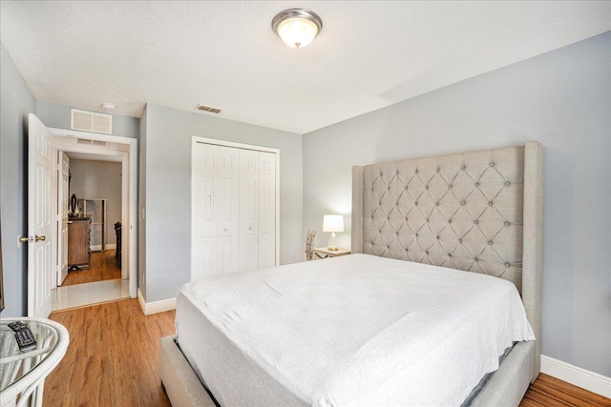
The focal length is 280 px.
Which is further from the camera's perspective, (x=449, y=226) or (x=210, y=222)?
(x=210, y=222)

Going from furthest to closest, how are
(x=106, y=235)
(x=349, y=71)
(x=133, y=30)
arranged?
(x=106, y=235)
(x=349, y=71)
(x=133, y=30)

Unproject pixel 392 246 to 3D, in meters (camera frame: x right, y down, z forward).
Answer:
(0.89, 0.44, 2.89)

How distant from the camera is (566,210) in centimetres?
198

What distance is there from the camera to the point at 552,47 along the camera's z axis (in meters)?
2.00

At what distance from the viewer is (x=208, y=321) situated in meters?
1.35

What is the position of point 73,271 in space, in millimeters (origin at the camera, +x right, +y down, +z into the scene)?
(-4274, 1246, 5199)

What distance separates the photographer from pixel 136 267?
3.71m

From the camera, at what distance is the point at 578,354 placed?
194 centimetres

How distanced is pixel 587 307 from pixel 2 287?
12.2 ft

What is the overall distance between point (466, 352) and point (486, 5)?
183 cm

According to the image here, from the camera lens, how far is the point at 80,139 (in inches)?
152

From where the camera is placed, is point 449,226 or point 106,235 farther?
point 106,235

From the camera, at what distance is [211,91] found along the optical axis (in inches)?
111

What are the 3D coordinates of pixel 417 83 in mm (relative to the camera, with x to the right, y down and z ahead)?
(1023, -1097, 2580)

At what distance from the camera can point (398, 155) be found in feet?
10.0

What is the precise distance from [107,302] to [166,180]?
1746mm

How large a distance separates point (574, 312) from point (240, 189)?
3.52 m

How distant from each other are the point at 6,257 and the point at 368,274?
2.68 meters

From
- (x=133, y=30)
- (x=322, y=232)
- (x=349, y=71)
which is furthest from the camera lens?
(x=322, y=232)

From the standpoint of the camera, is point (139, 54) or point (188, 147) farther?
point (188, 147)

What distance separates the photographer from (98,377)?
202 cm

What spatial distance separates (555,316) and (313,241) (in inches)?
107
